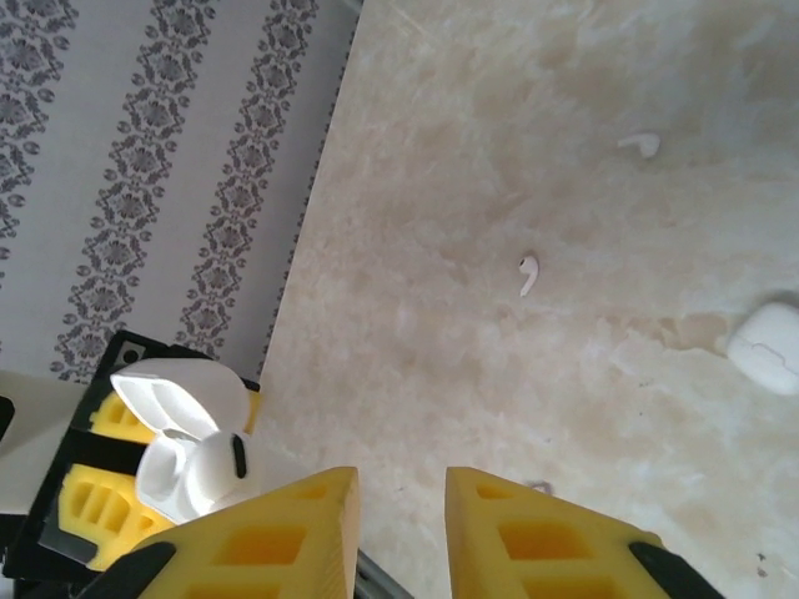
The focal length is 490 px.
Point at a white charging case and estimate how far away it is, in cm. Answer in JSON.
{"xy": [764, 348], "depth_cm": 27.0}
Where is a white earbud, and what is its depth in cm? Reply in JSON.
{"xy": [528, 267], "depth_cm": 41.1}
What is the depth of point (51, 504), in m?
0.172
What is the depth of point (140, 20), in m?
0.580
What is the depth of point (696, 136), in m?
0.338
